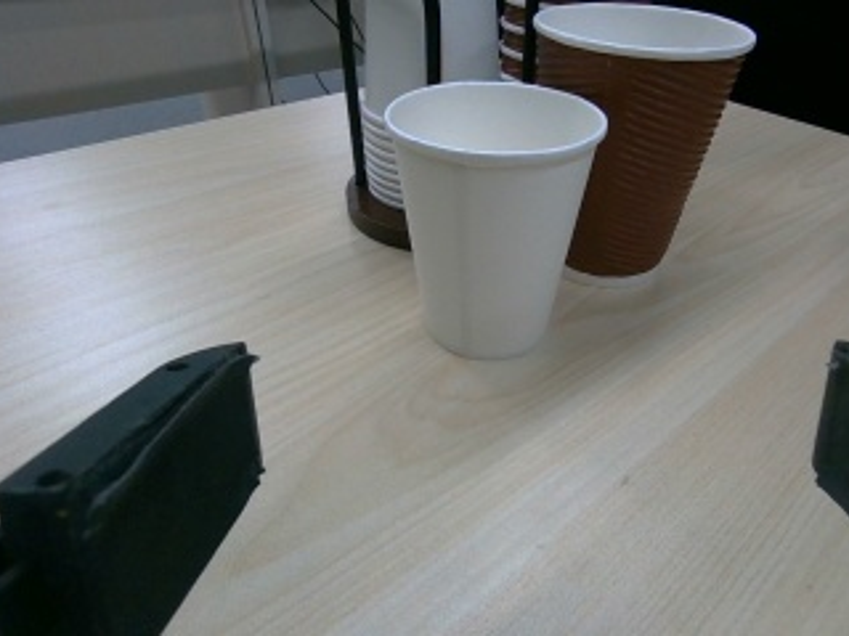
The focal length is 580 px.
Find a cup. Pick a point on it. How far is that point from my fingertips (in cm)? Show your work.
Where the fingertips would meet: at (539, 356), depth ≈ 11.4 cm
Cup: at (497, 139), depth ≈ 23.6 cm
Ahead = object depth - fingertip depth = 23.6 - 11.4 = 12.2 cm
Right of the fingertips ≈ -0.7 cm
Down from the fingertips ≈ -8.1 cm
Total distance = sqrt(ahead^2 + right^2 + down^2) = sqrt(12.2^2 + (-0.7)^2 + (-8.1)^2) = 14.7 cm
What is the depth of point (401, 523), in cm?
17.3
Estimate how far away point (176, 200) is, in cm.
32.8
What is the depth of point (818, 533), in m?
0.176
